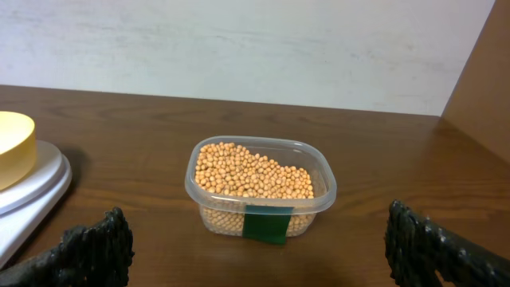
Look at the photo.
[request] what's the side-to-side gap from the fingers to the yellow scoop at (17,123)
(in cm) Tell me briefly.
[reply] 27.6 centimeters to the left or so.
[request] What's the distance from the claw tips to the white scale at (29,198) (cm)? Answer in a sentence.
[reply] The gap is 29.2 centimeters.
[request] Determine if the end effector, advanced 30 centimeters along its pointing direction, would still be short of the yellow scoop. Yes or no?
[reply] No
